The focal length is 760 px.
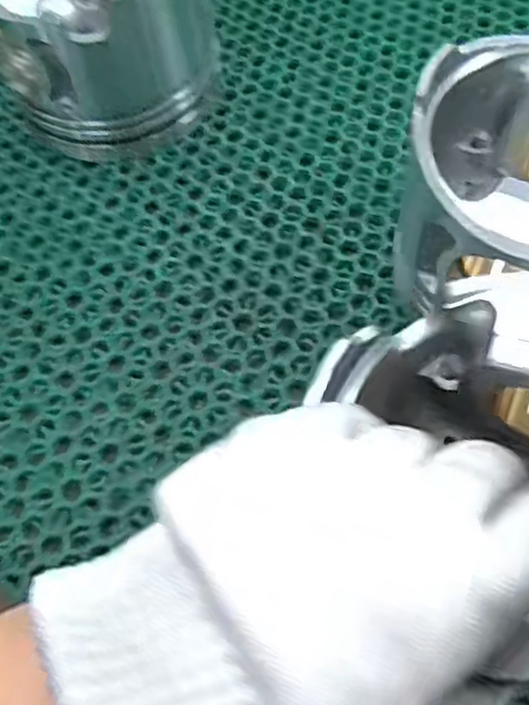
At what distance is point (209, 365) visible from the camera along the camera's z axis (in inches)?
13.35

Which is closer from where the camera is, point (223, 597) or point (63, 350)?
point (223, 597)

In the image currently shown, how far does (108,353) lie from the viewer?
0.346 metres

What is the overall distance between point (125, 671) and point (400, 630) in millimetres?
62

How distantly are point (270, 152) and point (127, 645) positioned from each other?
0.926ft

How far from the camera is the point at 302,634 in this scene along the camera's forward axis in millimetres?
168

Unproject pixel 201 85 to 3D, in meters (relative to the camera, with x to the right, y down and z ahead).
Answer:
(-0.033, -0.141, 0.401)

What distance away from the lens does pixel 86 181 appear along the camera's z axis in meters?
0.396

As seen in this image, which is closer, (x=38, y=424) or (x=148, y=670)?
(x=148, y=670)

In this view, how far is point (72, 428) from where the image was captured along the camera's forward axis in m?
0.329

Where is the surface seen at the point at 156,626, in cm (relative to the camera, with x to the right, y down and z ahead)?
(-2.5, 6.3, 17.6)

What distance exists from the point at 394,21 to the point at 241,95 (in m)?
0.105

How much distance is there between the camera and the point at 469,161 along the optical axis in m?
0.326

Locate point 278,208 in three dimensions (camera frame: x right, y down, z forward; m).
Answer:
(0.007, -0.072, 0.378)

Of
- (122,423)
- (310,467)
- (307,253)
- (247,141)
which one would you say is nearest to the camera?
(310,467)

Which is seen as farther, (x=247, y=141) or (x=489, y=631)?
(x=247, y=141)

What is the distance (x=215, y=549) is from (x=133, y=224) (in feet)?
0.770

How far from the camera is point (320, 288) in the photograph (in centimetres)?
35.4

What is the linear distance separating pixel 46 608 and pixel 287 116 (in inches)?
11.91

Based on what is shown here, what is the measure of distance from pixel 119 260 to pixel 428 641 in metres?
0.250

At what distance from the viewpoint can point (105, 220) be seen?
38.2 cm

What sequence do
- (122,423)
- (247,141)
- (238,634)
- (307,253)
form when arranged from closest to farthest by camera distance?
1. (238,634)
2. (122,423)
3. (307,253)
4. (247,141)

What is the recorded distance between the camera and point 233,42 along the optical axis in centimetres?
43.8
